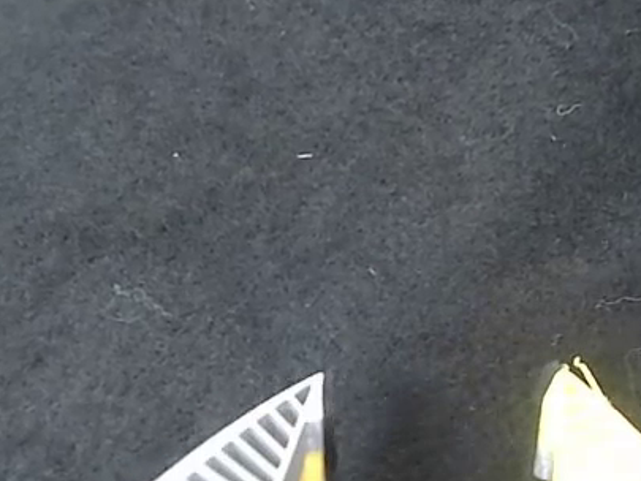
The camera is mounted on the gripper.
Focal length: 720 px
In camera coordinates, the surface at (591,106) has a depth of 6 inches.
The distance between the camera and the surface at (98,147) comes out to 6 inches.
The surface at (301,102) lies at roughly 6 inches from the camera.
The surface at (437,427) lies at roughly 6 inches from the camera.
